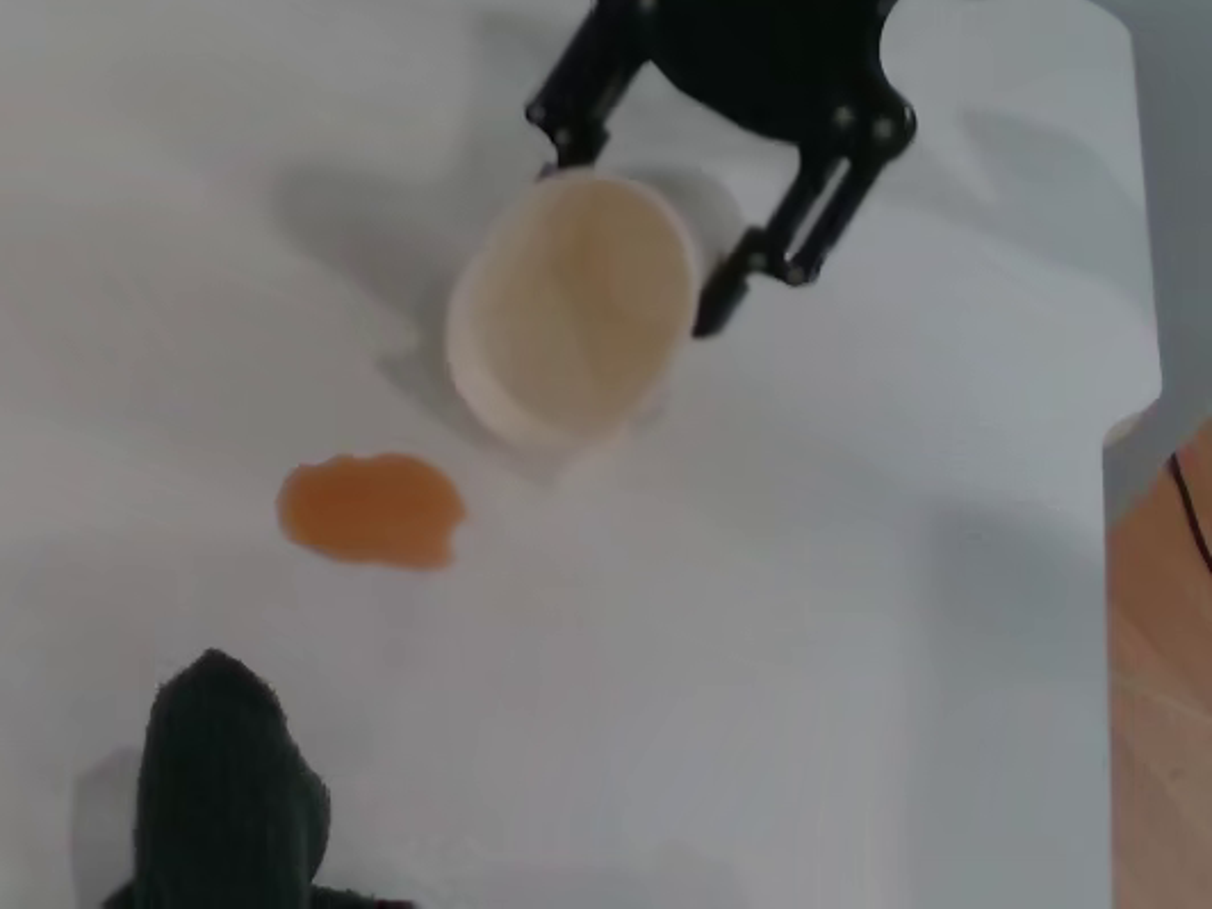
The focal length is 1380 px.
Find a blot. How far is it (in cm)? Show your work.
Location: (367, 506)
Opposite edges: (279, 511), (465, 511)
Span in pixels = 465 - 279 = 186 px
True span ≈ 4.9 cm
Depth = focal length × true span / span in pixels = 1380 × 4.9 / 186 = 36.4 cm
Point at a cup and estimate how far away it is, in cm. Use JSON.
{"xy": [572, 308], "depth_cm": 38.8}
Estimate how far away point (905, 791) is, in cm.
33.4
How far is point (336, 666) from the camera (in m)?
0.310
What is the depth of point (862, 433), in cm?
43.6
